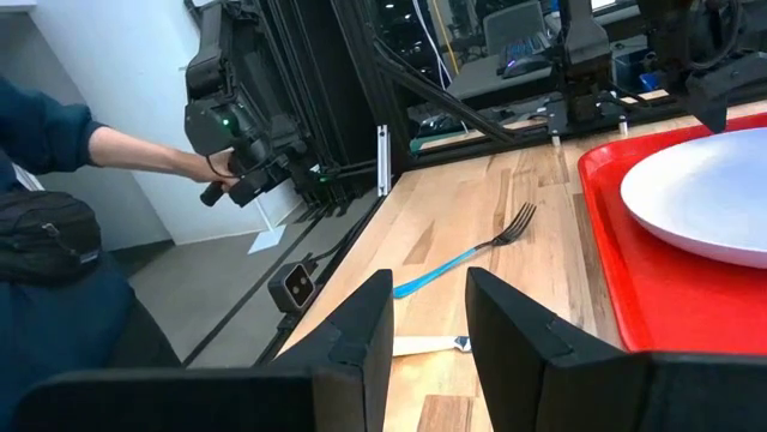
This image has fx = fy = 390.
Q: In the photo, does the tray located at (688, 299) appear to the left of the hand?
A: no
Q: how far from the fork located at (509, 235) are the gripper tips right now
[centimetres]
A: approx. 39.9 cm
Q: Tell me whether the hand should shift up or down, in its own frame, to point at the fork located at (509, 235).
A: down
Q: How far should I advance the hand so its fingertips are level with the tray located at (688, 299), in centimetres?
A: approx. 17.3 cm
